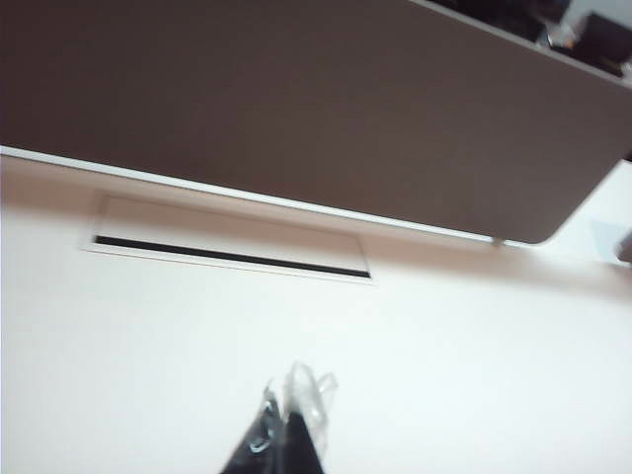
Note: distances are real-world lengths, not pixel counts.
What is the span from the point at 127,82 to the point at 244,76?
139 mm

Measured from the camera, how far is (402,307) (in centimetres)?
64.6

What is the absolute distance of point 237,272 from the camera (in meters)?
0.583

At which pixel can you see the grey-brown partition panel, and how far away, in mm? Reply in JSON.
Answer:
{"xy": [326, 110], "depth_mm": 609}

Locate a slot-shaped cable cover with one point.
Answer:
(232,255)

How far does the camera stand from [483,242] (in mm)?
881

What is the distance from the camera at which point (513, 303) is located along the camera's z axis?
0.756m

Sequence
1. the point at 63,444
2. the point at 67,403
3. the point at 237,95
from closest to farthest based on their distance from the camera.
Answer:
the point at 63,444 → the point at 67,403 → the point at 237,95

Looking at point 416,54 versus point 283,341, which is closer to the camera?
point 283,341

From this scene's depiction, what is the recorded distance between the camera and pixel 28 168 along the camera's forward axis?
0.593 metres

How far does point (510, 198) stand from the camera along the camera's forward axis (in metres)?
0.791

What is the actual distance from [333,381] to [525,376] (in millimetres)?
298

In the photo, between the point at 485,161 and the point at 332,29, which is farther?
the point at 485,161

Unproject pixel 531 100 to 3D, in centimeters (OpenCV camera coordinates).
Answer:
(30.0, -20.0, 65.3)

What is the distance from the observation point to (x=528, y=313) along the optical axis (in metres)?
0.748

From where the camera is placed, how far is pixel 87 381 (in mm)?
412

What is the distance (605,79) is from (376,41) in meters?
0.354

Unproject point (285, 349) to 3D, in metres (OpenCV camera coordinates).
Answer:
(-0.044, 0.128, 0.517)

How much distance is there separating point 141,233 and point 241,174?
0.549 ft
